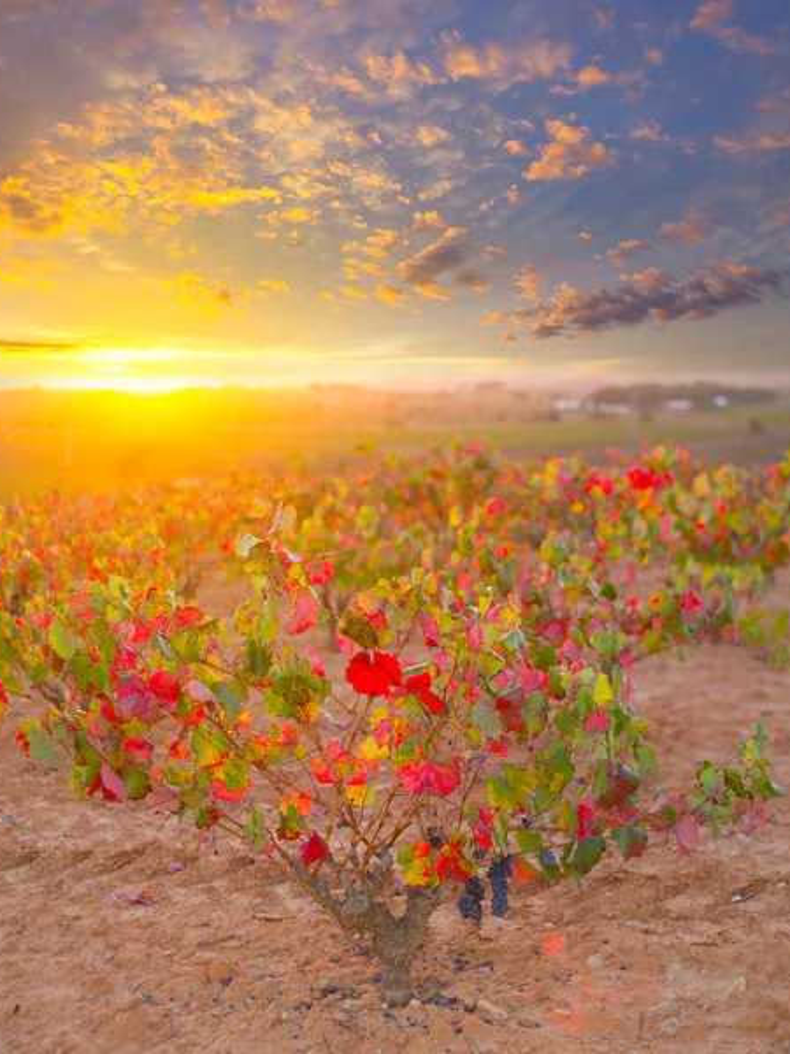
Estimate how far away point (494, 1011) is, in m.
3.39
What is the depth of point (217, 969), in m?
3.70
